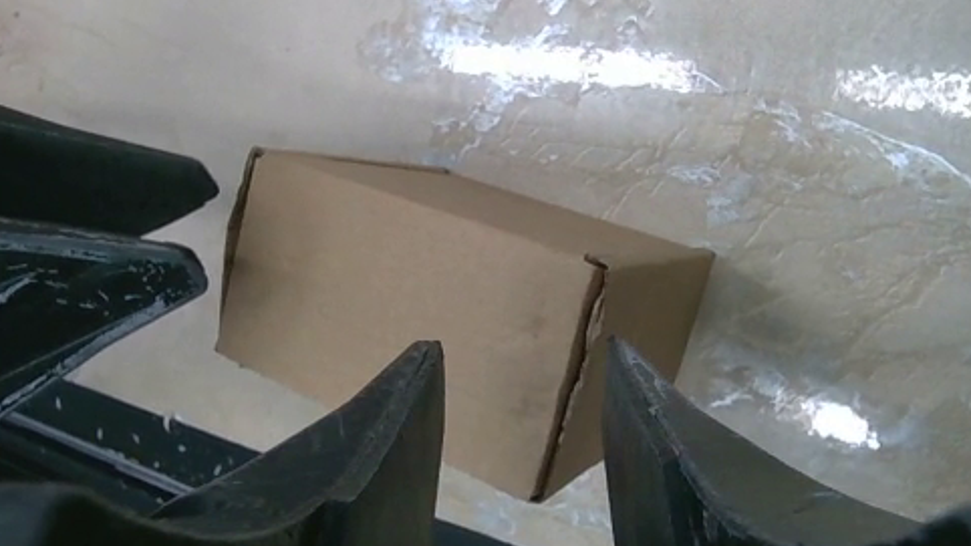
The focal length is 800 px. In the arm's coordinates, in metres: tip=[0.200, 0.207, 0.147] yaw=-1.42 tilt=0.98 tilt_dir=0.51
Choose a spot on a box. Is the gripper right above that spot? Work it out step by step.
Box: pixel (359, 260)
Going straight down, the gripper lands at: (635, 335)
Error right in the picture ≈ -0.063 m
Error up in the picture ≈ 0.020 m
Picture right, in the arm's axes = (cos(yaw), sin(yaw)) = (cos(-1.42), sin(-1.42)) = (0.150, -0.989)
Picture up, in the arm's axes = (-sin(yaw), cos(yaw)) = (0.989, 0.150)
Move = error right × picture right + error up × picture up = -0.063 × (0.150, -0.989) + 0.020 × (0.989, 0.150) = (0.010, 0.065) m
New position = tip + move = (0.200, 0.207) + (0.010, 0.065) = (0.210, 0.272) m
Length of the move = √(0.010² + 0.065²) = 0.066 m
Lined up (within 0.02 m)? 0.066 ≥ 0.02, so no
